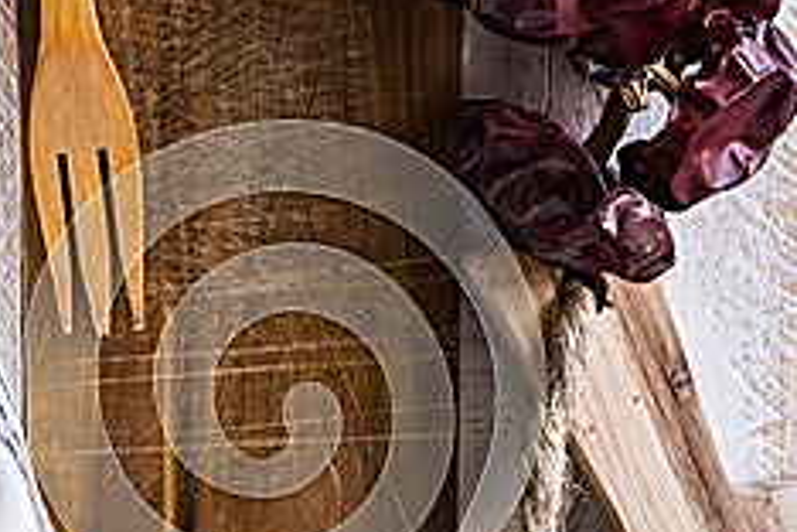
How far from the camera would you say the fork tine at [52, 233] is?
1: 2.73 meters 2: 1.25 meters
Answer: 2
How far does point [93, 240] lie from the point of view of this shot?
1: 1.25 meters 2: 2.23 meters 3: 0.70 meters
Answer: 1
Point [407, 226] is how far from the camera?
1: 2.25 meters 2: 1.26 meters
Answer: 2
